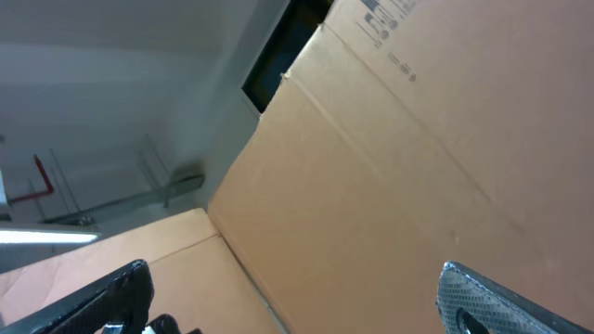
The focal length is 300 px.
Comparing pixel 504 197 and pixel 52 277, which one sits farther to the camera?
pixel 52 277

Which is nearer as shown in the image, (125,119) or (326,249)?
(326,249)

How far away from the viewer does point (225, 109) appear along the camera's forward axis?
7.092 ft

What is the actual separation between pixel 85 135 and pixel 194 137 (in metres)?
0.713

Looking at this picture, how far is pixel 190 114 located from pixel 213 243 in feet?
3.884

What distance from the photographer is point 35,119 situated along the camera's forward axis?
142.3cm

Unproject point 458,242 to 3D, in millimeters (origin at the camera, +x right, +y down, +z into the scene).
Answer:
(327, 153, 595)

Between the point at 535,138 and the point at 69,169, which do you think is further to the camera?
the point at 69,169

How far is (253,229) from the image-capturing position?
0.966 meters

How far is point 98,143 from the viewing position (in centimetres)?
179.0

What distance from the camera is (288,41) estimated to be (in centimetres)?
178.8

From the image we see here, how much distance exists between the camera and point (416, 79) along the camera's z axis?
573mm

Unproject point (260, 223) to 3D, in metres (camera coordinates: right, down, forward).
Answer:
(-0.106, 0.178, 0.938)

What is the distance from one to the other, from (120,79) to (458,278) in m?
1.732

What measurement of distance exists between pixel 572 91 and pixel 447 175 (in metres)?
0.221

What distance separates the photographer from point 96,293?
0.232ft

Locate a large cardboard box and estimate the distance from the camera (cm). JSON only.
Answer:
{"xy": [419, 167], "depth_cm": 60.8}

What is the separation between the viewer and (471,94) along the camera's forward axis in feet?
1.723

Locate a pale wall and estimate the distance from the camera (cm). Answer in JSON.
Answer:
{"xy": [112, 83], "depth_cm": 148.2}
